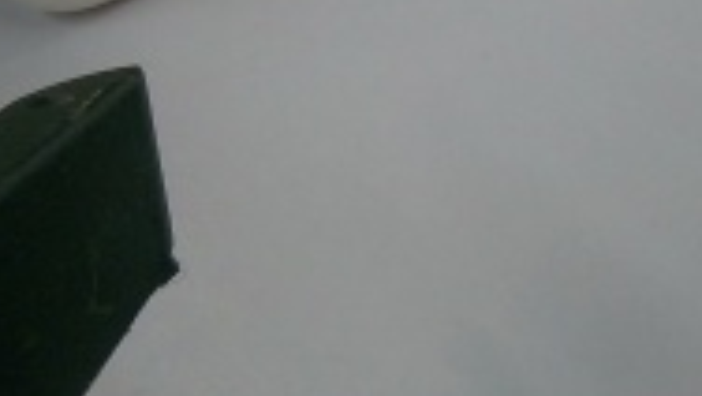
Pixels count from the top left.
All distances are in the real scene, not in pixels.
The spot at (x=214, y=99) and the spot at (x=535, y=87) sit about 0.11 metres from each other.
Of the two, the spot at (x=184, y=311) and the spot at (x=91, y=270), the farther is the spot at (x=184, y=311).
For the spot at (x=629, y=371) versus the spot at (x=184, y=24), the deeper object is the spot at (x=184, y=24).
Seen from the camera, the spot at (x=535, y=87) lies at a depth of 0.26 metres.
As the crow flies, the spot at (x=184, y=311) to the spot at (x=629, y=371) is 0.12 metres.
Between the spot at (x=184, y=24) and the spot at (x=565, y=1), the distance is 0.14 metres.
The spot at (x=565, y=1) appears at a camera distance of 0.28 metres.
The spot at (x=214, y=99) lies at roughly 0.29 metres from the camera.
